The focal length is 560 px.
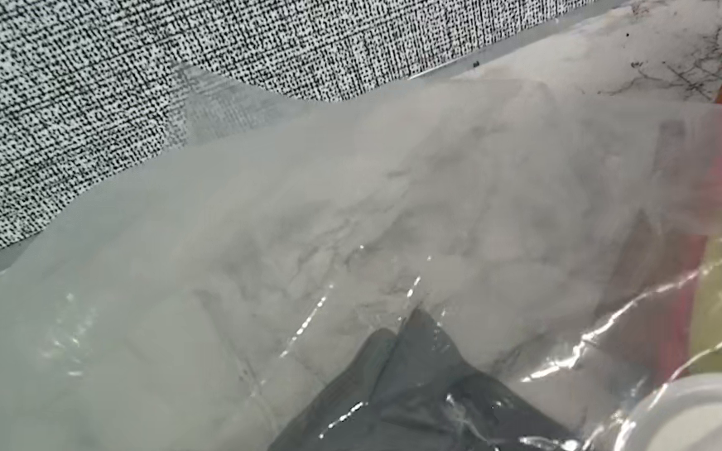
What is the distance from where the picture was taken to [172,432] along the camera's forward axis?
0.326 meters

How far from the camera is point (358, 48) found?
18.18 inches

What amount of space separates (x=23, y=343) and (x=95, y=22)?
0.192m

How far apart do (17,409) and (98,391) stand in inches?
1.86

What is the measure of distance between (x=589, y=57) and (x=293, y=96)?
23.4 cm

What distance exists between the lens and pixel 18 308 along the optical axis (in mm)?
400

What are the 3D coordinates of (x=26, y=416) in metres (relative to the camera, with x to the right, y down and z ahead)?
(-0.189, 0.107, 0.354)

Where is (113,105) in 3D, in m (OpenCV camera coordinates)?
(-0.162, -0.072, 0.436)

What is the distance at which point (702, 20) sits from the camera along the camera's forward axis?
43.5 cm

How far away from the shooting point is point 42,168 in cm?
44.4

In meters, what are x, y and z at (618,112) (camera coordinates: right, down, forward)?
(0.184, -0.076, 0.380)

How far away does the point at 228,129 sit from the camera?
1.515 ft

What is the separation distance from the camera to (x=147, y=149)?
0.458 m

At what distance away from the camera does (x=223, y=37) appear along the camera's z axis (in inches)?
16.99

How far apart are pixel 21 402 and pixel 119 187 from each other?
0.152 metres

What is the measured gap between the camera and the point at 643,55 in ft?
1.387
